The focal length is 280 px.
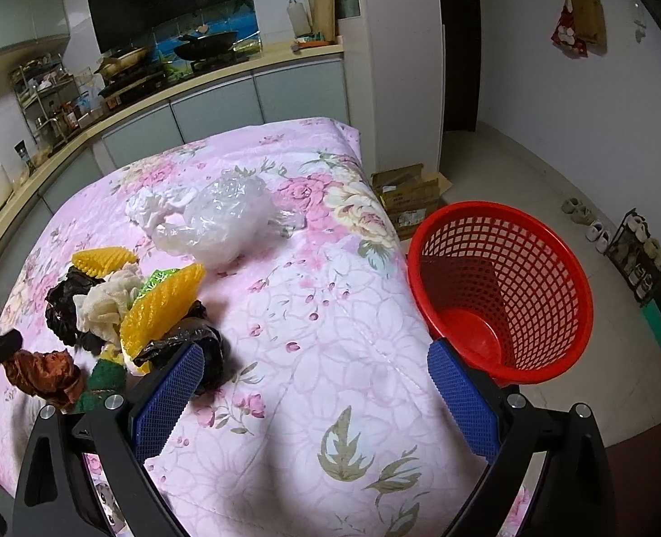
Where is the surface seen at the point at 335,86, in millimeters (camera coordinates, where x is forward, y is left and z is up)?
(1014, -30, 778)

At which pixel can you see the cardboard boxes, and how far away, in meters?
(409, 196), 1.026 meters

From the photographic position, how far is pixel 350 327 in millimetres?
181

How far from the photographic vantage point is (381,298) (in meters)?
0.189

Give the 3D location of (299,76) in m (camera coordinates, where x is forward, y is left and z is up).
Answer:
(0.942, 0.117, 0.788)

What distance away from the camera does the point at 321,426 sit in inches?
5.59

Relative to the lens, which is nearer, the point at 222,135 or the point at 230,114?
the point at 222,135

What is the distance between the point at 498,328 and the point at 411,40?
94.3cm

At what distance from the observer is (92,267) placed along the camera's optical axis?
185 millimetres

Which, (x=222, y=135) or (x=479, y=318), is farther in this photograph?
(x=222, y=135)

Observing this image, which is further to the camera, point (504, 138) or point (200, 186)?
point (504, 138)

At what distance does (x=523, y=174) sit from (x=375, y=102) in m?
1.305

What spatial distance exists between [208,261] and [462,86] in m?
2.341

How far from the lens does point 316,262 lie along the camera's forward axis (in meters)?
0.222

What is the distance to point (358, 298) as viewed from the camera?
192 mm

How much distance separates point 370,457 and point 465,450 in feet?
0.184

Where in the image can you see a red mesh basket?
[500,286]

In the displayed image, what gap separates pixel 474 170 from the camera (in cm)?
152.5

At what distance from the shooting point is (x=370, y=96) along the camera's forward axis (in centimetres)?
86.4

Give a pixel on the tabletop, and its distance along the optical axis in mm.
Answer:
(318,332), 181 mm
